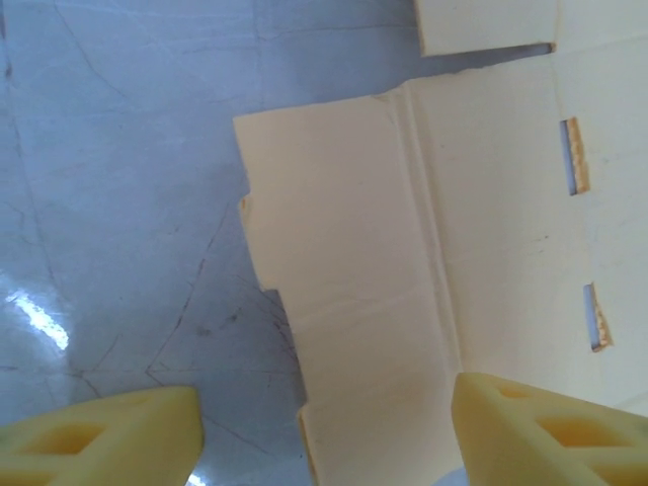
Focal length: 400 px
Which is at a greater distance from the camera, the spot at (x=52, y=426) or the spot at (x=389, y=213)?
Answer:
The farther one is the spot at (x=389, y=213).
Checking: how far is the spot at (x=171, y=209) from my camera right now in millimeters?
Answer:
I'd estimate 82 millimeters.
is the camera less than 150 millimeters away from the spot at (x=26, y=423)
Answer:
yes
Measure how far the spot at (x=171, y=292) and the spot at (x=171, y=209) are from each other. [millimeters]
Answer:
About 18 millimeters apart.
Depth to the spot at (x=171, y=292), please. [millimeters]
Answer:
It's 86 millimeters away.
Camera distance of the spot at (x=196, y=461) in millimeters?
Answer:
About 87 millimeters from the camera.
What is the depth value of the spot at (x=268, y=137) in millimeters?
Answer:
The spot at (x=268, y=137) sits about 87 millimeters away.
